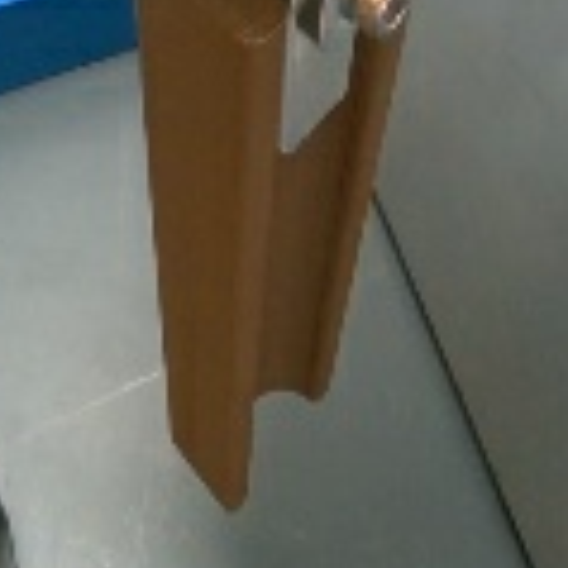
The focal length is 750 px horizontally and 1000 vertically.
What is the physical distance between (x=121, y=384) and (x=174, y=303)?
179 millimetres

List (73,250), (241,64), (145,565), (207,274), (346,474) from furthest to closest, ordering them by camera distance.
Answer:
(73,250) > (346,474) > (145,565) > (207,274) > (241,64)

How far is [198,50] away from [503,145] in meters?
0.256

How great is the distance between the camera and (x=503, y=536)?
1.124 feet

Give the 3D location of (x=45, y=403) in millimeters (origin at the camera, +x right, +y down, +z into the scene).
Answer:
(-111, 41, 341)

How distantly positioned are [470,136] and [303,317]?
0.594 ft

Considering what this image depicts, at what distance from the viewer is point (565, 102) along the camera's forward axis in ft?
1.099

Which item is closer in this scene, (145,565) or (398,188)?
(145,565)

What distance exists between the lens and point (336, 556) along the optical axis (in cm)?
33.1

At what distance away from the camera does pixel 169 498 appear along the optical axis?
0.332 metres

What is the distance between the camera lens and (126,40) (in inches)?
16.42

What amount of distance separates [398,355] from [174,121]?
247 mm

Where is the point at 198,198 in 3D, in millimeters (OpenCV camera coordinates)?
(-17, -13, 148)

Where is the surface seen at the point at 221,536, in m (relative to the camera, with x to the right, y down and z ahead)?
(-0.027, 0.082, 0.329)

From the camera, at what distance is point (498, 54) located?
0.356 metres

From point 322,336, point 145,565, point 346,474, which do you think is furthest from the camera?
point 346,474

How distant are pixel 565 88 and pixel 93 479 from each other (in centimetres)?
24.6

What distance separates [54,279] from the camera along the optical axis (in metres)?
0.365

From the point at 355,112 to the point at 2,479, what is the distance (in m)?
0.233

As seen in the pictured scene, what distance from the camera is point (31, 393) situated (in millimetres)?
342

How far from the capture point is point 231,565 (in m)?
0.325

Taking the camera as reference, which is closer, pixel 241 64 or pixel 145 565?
pixel 241 64

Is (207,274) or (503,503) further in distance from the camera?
(503,503)
